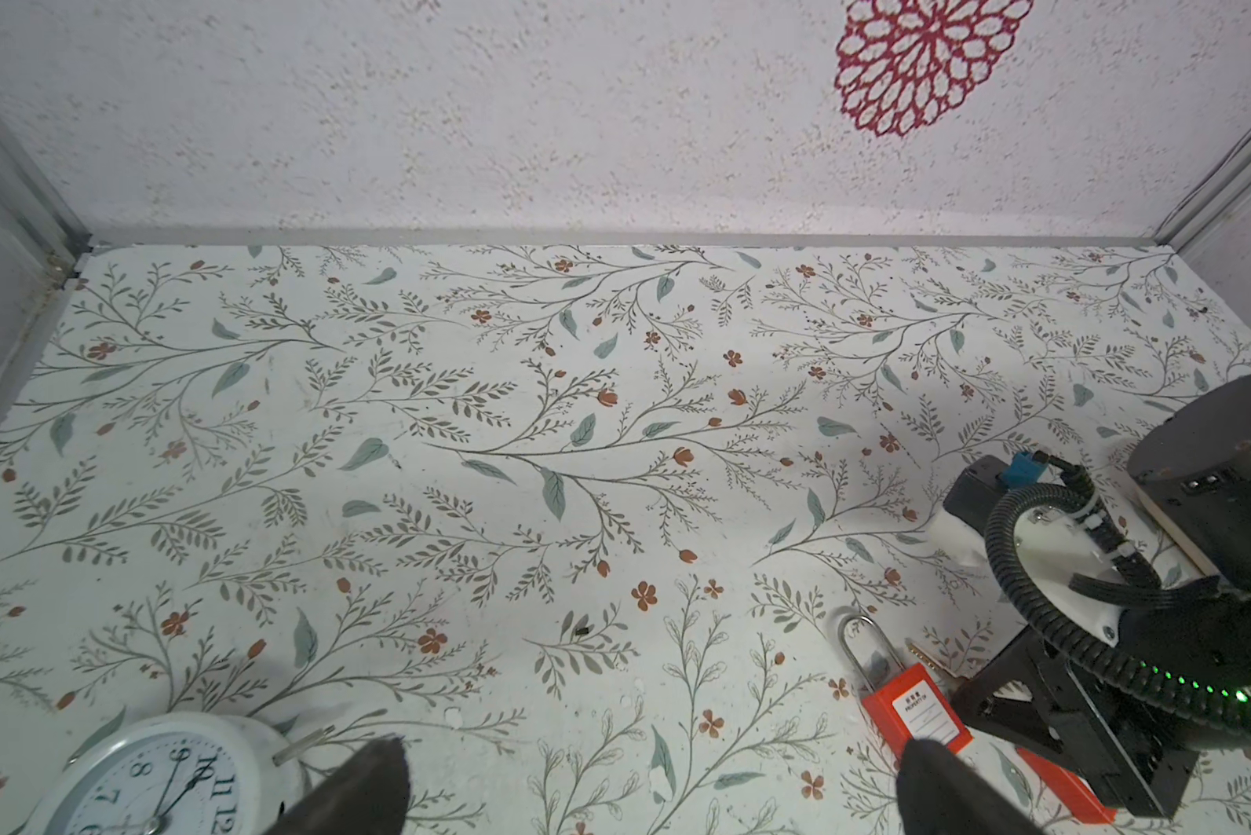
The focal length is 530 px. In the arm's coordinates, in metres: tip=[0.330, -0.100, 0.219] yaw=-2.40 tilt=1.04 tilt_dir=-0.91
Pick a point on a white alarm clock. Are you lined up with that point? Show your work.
White alarm clock: at (181, 787)
Going straight down, the gripper lands at: (593, 811)
Error right in the picture ≈ -0.178 m
Error up in the picture ≈ 0.008 m
Picture right, in the arm's axes = (cos(yaw), sin(yaw)) = (cos(-2.40), sin(-2.40)) = (-0.737, -0.675)
Picture up, in the arm's axes = (-sin(yaw), cos(yaw)) = (0.675, -0.737)
Move = error right × picture right + error up × picture up = -0.178 × (-0.737, -0.675) + 0.008 × (0.675, -0.737) = (0.137, 0.114) m
New position = tip + move = (0.330, -0.100) + (0.137, 0.114) = (0.467, 0.014) m
Length of the move = √(0.137² + 0.114²) = 0.178 m
Lined up (within 0.02 m)? 0.178 ≥ 0.02, so no
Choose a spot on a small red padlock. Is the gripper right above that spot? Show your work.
Small red padlock: at (909, 708)
Going straight down, the gripper lands at: (593, 811)
Error right in the picture ≈ 0.177 m
Error up in the picture ≈ 0.044 m
Picture right, in the arm's axes = (cos(yaw), sin(yaw)) = (cos(-2.40), sin(-2.40)) = (-0.737, -0.675)
Picture up, in the arm's axes = (-sin(yaw), cos(yaw)) = (0.675, -0.737)
Move = error right × picture right + error up × picture up = 0.177 × (-0.737, -0.675) + 0.044 × (0.675, -0.737) = (-0.101, -0.152) m
New position = tip + move = (0.330, -0.100) + (-0.101, -0.152) = (0.229, -0.252) m
Length of the move = √((-0.101)² + (-0.152)²) = 0.182 m
Lined up (within 0.02 m)? 0.182 ≥ 0.02, so no
